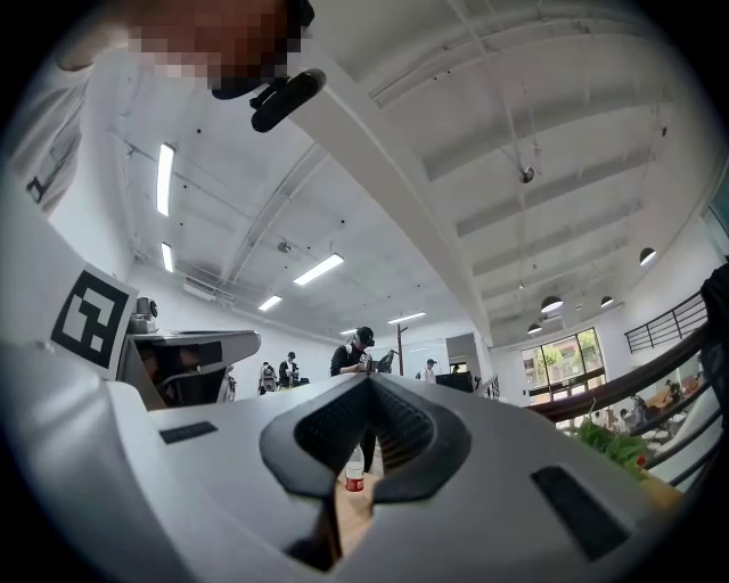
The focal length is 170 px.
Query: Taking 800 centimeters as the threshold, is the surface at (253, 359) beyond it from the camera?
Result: Nope
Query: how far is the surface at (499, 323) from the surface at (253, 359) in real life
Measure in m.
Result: Straight line: 8.671 meters.
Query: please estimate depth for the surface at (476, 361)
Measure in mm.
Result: Approximately 4269 millimeters.
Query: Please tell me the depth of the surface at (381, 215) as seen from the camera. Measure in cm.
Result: 282.2 centimeters from the camera.
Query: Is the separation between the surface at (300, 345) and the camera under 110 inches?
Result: Nope
